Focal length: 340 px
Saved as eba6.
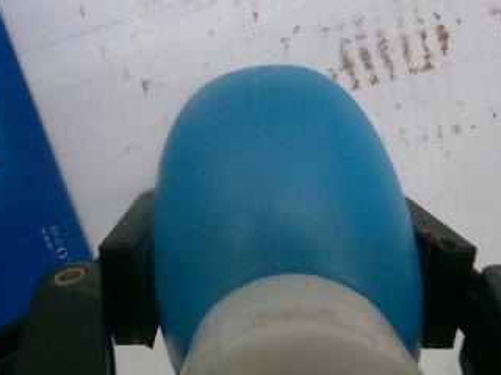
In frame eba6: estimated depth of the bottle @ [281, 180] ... 75 millimeters
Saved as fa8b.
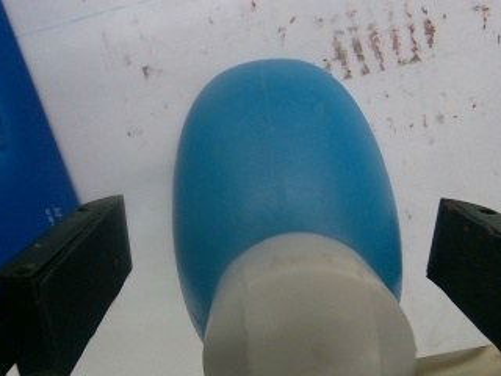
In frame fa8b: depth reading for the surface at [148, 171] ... 235 millimeters
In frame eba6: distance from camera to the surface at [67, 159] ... 221 millimeters
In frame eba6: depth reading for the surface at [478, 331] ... 72 millimeters
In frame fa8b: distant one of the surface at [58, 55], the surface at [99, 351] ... The surface at [99, 351]
